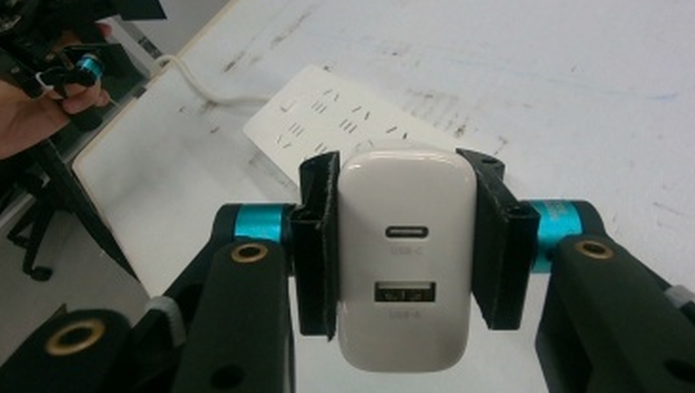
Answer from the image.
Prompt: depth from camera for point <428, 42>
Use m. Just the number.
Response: 0.357

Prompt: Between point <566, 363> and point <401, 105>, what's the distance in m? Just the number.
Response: 0.281

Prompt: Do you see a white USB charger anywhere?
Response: Yep

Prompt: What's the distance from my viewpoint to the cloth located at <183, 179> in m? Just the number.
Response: Can't see any cloth

